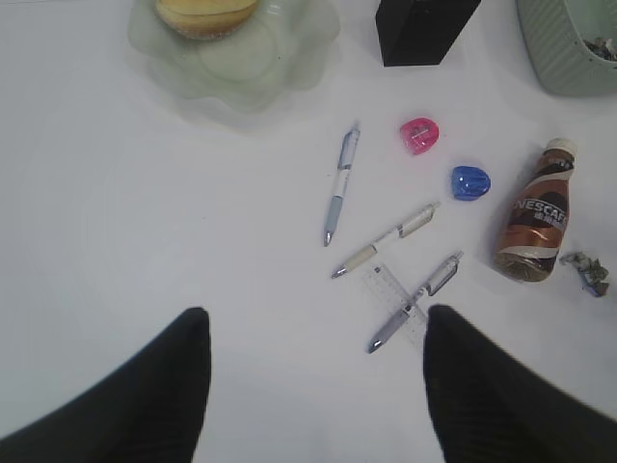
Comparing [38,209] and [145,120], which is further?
[145,120]

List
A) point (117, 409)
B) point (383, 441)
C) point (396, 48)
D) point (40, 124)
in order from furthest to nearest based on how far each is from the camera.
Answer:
point (396, 48)
point (40, 124)
point (383, 441)
point (117, 409)

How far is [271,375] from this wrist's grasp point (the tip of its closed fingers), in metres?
0.358

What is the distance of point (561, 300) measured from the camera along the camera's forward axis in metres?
0.516

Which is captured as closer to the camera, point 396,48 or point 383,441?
point 383,441

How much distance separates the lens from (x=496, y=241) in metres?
0.524

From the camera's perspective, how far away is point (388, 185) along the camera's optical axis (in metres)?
0.525

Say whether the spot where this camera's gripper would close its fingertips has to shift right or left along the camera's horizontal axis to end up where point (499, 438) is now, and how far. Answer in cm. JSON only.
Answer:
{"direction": "right", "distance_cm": 2.9}

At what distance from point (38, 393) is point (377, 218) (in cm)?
36.2

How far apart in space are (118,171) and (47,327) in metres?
0.163

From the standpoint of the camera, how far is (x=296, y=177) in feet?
1.685

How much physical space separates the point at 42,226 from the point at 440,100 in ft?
1.477

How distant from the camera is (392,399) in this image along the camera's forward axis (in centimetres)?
46.4

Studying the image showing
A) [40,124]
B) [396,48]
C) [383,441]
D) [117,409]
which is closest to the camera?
[117,409]

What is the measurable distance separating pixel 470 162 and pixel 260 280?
0.903 ft

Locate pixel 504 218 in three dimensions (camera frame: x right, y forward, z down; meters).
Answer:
(0.218, 0.533, 0.003)

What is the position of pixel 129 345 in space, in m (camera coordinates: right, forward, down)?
(-0.168, 0.447, 0.122)

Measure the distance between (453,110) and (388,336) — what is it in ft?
0.906

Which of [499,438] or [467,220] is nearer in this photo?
[499,438]

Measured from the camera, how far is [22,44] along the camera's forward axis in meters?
0.514

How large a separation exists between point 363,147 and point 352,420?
0.284 metres

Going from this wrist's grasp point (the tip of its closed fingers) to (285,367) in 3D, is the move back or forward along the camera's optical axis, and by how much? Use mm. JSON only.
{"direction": "forward", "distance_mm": 338}

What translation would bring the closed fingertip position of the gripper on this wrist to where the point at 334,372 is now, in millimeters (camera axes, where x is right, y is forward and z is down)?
(22, 343, 121)

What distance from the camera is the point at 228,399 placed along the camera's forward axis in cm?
44.4

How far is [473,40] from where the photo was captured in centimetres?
59.3

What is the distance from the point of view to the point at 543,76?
575 mm

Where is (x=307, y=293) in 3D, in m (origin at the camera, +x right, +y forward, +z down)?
(-0.002, 0.480, 0.079)
